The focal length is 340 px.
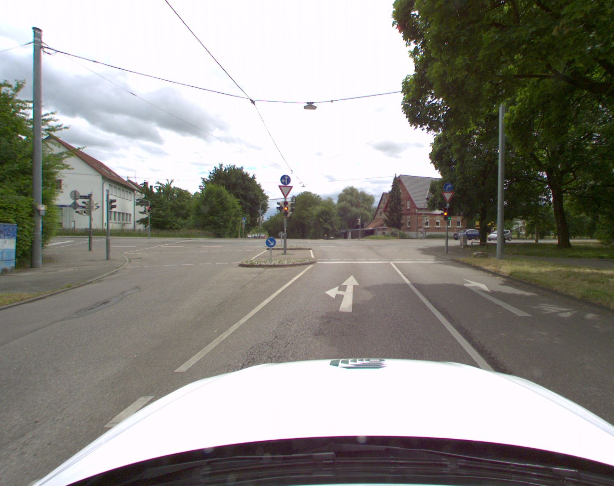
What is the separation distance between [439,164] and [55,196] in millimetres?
24597

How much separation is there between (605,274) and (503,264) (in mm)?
3661

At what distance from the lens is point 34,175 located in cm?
1464

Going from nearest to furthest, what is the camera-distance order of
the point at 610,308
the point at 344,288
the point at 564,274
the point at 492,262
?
the point at 610,308
the point at 344,288
the point at 564,274
the point at 492,262

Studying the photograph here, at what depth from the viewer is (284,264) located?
45.0ft

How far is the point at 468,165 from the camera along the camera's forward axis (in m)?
19.5

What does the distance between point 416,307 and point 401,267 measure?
719 cm

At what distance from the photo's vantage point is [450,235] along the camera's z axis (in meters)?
52.5

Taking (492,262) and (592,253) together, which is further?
(592,253)

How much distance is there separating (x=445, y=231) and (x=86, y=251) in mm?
46433

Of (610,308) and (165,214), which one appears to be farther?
(165,214)

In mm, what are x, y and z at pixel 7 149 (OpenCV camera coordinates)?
(-10749, -3397, 13879)

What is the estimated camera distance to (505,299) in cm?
715

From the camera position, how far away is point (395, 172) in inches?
2069

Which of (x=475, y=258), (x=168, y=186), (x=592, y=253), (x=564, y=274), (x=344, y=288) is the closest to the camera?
(x=344, y=288)

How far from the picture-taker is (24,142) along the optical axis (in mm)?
14122

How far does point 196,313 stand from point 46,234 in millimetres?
13611

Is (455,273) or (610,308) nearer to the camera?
(610,308)

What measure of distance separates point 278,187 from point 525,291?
13.8m

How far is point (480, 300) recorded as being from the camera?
6972mm

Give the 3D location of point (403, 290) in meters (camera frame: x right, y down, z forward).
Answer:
(2.46, 1.17, 8.25)

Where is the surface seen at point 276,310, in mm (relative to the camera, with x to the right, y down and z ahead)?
(-510, 1241, 6494)

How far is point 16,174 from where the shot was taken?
51.1ft
